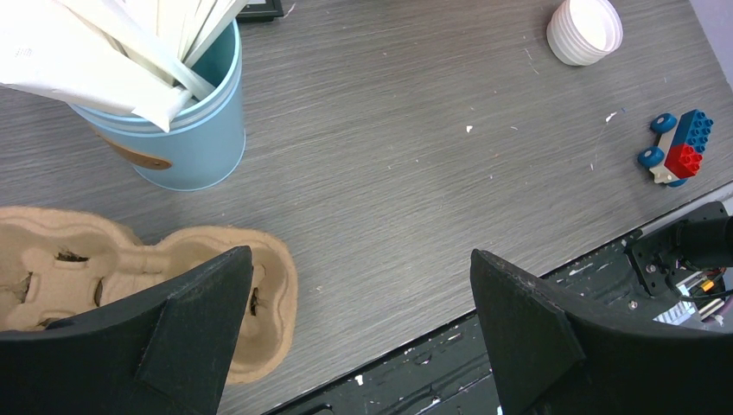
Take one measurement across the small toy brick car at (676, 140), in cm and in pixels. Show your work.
Real span ≈ 10.7 cm
Edge pixels: (660, 182), (688, 111)
Span in pixels = √((688 - 660)² + (182 - 111)²) = 76 px
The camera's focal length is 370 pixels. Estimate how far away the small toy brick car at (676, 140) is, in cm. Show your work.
Depth = focal length · real span / span in pixels = 370 · 10.7 / 76 = 52.1 cm
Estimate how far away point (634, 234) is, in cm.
48.9
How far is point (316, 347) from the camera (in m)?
0.348
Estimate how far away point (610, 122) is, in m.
0.514
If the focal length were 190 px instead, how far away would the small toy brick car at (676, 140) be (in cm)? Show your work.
Depth = focal length · real span / span in pixels = 190 · 10.7 / 76 = 26.7 cm
